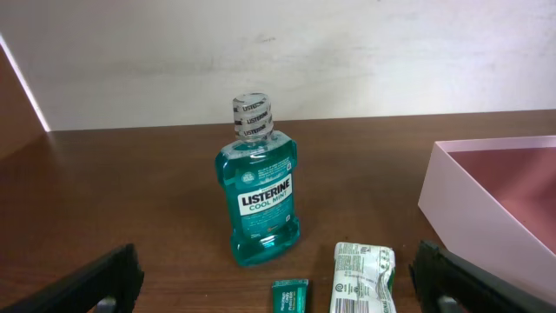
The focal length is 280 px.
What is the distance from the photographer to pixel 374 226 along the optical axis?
1.101ft

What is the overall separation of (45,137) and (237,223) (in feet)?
1.966

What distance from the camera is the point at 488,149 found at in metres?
0.316

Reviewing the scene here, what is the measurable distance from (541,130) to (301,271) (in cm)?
54.9

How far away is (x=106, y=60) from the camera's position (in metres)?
0.562

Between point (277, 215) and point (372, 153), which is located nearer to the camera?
point (277, 215)

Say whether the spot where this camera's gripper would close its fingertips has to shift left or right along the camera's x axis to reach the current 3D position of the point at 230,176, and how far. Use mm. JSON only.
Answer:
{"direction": "left", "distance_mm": 39}

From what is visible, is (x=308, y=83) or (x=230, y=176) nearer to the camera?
(x=230, y=176)

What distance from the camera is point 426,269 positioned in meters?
0.086

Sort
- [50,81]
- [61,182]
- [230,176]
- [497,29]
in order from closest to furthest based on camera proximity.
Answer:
[230,176] → [61,182] → [497,29] → [50,81]

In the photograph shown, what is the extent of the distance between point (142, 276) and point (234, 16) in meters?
0.520

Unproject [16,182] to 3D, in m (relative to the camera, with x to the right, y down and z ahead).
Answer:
(-0.435, 0.042, 0.464)

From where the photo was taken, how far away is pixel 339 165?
45.6 cm

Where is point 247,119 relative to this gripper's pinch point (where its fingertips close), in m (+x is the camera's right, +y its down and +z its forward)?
(-0.024, -0.064, 0.131)

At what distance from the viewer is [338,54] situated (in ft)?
1.814

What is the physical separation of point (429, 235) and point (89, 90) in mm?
676

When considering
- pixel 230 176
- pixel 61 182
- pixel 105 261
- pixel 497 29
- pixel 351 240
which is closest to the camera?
pixel 105 261

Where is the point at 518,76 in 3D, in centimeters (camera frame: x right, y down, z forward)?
(48.8, -16.5, 56.9)

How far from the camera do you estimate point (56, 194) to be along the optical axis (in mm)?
428

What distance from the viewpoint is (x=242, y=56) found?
0.557 metres

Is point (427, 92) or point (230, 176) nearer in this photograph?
point (230, 176)

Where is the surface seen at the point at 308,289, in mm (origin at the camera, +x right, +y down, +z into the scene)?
(29, 127, 268)

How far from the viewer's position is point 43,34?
539 millimetres

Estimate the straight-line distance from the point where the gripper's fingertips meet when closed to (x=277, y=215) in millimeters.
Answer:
181

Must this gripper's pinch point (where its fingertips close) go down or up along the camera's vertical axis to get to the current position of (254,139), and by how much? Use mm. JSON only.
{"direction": "up", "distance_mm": 49}

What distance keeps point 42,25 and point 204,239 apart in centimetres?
54.1

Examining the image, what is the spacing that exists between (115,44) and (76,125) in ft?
0.733
